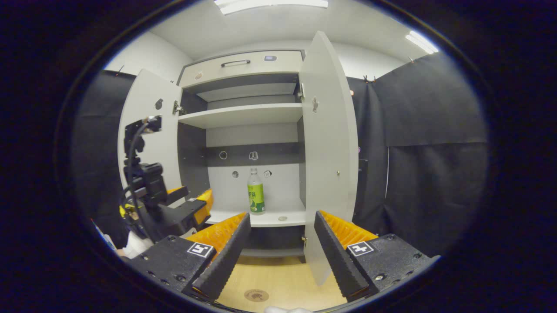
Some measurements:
### How far does the camera sit from the spot at (368,116) (m)?
0.906

### Can you tell how far the bottle at (256,193) is from the camera (m)?
0.537

### How long would a straight line from the bottle at (256,193) to the spot at (223,114) be (m)?
0.375

### Kindly provide the distance between the spot at (339,158) and the spot at (321,58). Answer in m.
0.239

### Less than 0.33 m between the lens and the spot at (393,131)? Answer yes or no.
No

### From where this photo was taken, how far away is the spot at (339,158) (m)?
0.219

### Of the two, the spot at (215,147) and the spot at (223,114), which is closest to the camera?
spot at (223,114)

### Is the gap between the camera and the spot at (328,145) smaller than 0.2 m? Answer yes or no.
No

